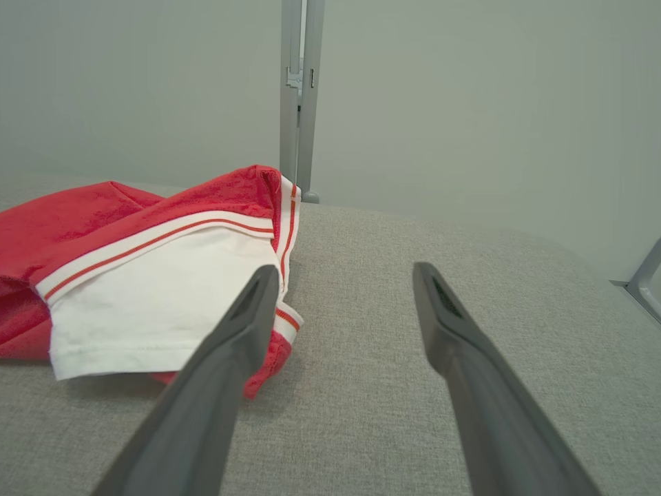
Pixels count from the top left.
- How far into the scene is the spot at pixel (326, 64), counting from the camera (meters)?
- ~0.616 meters.
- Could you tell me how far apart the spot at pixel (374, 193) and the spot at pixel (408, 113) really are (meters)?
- ~0.180 meters.
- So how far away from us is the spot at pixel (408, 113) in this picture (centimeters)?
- ~66.4 centimeters.
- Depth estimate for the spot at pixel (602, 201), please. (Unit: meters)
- ~0.795 meters.
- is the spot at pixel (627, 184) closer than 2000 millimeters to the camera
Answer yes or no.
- Yes.
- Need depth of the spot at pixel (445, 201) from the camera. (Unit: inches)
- ~30.4 inches.
